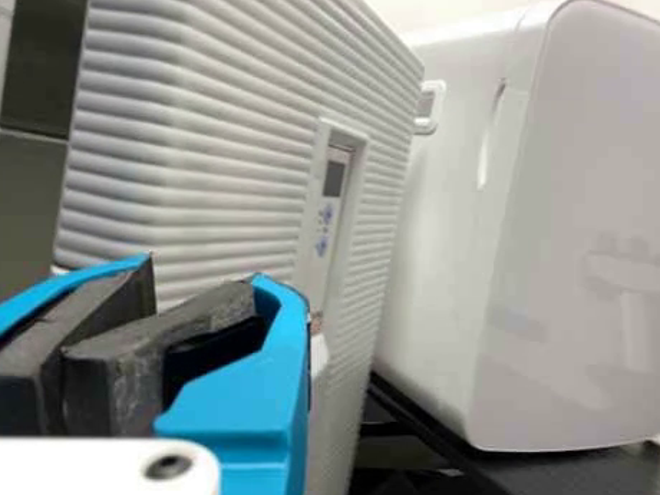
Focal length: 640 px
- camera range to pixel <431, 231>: 543 mm
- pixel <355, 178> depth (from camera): 412 mm
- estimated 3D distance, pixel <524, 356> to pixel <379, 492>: 302 mm
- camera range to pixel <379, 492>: 712 mm
